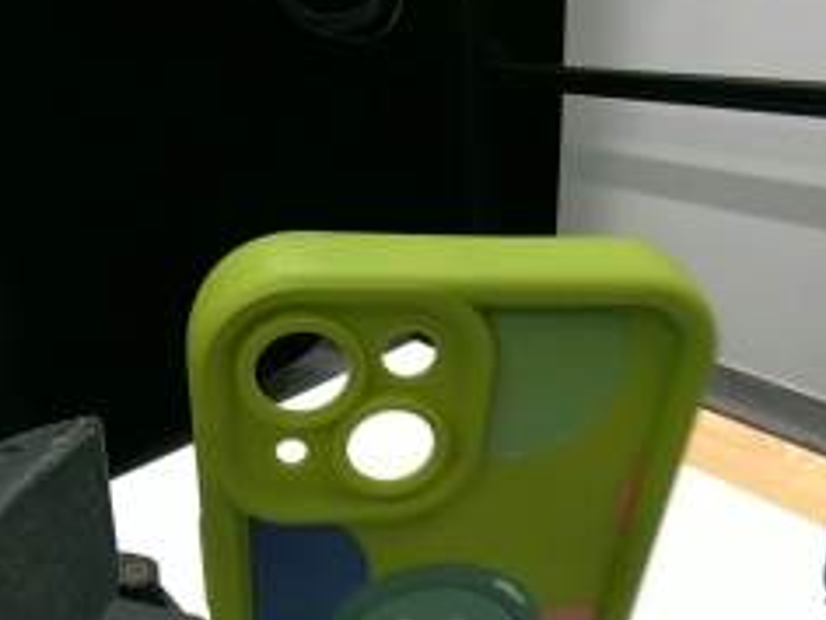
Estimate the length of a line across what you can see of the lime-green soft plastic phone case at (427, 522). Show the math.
Actual size ~ 7.1 cm
Opposite edges: (203, 518), (655, 528)
Apparent size = sqrt((655 - 203)**2 + (528 - 518)**2) = 452 px
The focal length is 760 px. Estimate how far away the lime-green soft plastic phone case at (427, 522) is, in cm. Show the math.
Depth = focal length * actual size / apparent size = 760 * 7.1 / 452 = 11.9 cm
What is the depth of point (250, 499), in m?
0.110
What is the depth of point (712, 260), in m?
1.577
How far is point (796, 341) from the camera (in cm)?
150.6
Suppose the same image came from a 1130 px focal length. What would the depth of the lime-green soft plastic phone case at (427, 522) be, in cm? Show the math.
Depth = focal length * actual size / apparent size = 1130 * 7.1 / 452 = 17.8 cm
